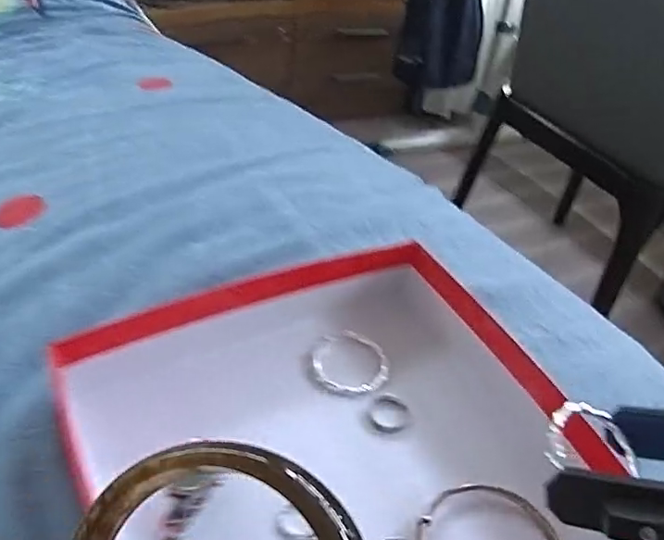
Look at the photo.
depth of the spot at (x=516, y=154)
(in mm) 1837 mm
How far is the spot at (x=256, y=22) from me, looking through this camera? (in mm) 1494 mm
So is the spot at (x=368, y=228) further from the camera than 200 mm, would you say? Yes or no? yes
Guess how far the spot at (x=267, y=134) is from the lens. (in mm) 536 mm
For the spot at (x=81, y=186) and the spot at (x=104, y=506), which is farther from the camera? the spot at (x=81, y=186)
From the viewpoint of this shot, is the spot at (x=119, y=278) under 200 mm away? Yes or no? no
